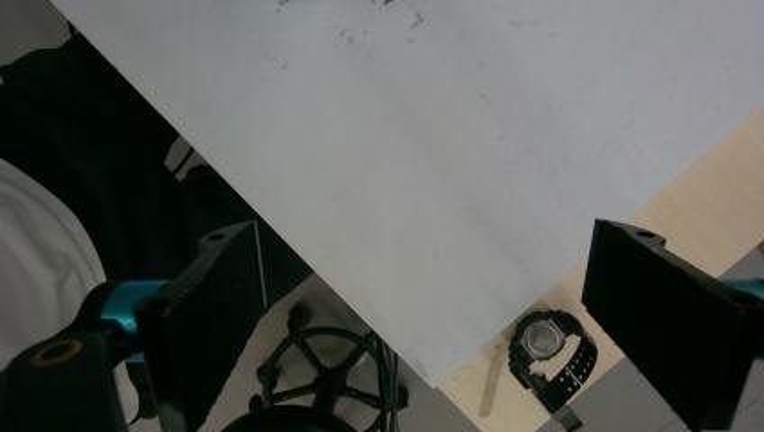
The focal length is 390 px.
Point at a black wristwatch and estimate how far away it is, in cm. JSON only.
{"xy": [548, 346], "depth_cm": 39.8}
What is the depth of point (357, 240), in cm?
39.4
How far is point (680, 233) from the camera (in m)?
0.393
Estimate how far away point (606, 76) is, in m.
0.368
